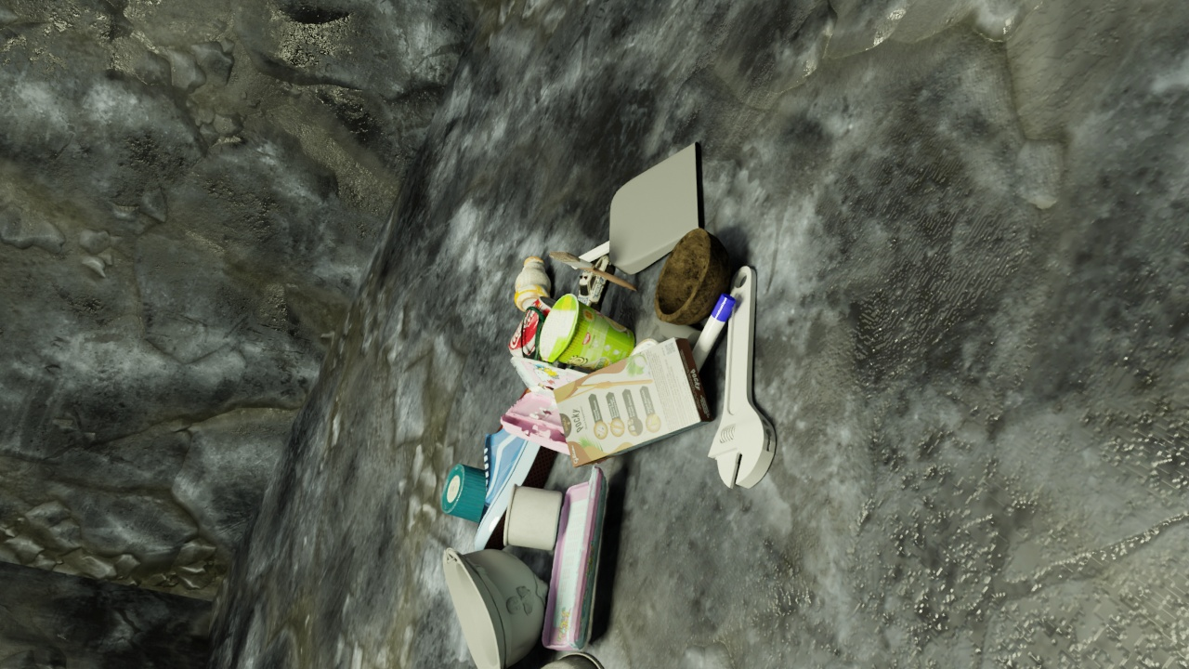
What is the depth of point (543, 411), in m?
1.097
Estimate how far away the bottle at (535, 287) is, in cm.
150.6
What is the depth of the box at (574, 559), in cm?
106.8
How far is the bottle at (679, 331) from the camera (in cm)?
107.6
